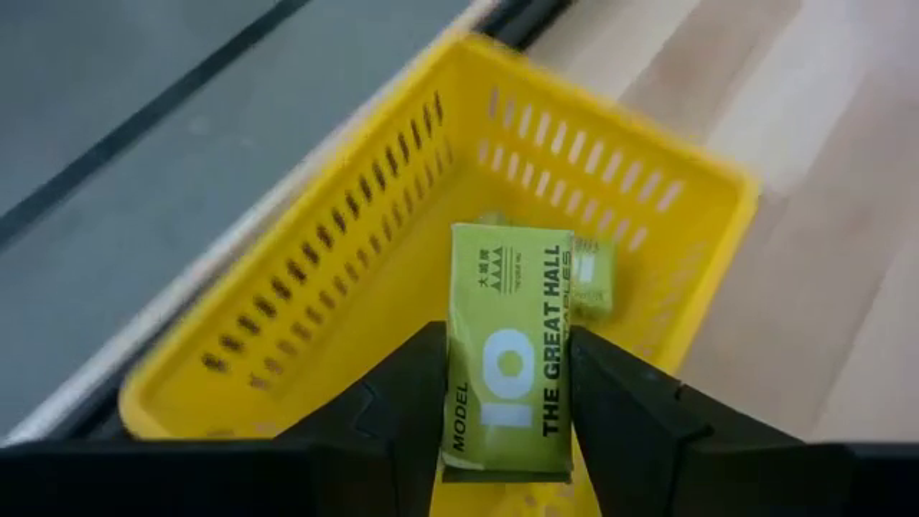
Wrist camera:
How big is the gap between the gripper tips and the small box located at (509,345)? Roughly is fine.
13 mm
